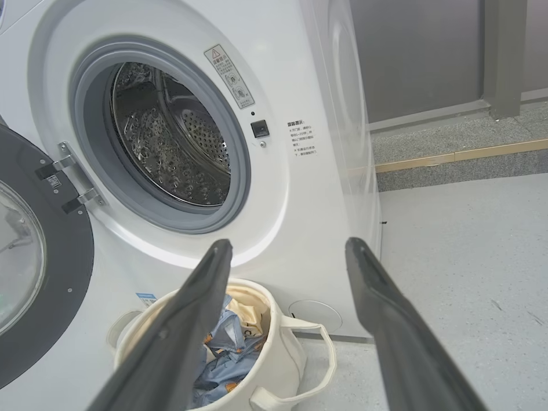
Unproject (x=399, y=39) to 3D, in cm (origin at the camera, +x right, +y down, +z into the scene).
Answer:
(47.8, -63.5, 104.6)

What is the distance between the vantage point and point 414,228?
0.835m

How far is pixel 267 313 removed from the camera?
0.536 meters

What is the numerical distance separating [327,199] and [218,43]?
0.824ft

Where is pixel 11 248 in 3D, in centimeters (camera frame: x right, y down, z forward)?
(-43.6, 7.2, 47.9)

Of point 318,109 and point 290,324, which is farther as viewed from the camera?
point 290,324

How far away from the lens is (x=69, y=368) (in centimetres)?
80.9

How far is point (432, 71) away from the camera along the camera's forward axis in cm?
107.8

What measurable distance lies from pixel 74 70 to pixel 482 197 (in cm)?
105.9

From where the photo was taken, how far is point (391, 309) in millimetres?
76

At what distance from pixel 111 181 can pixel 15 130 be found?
0.195 meters

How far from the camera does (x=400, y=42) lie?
104.9 centimetres

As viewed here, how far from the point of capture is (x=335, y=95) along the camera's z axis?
401 millimetres

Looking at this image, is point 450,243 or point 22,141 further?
point 450,243

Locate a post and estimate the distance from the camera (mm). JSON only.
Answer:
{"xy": [505, 55], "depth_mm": 882}

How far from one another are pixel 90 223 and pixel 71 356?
53.7 cm

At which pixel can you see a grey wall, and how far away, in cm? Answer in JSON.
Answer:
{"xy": [424, 50], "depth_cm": 104.5}

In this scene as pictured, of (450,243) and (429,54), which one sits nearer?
(450,243)

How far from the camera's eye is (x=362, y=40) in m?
1.069

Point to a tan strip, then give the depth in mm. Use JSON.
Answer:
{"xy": [500, 150], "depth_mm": 858}
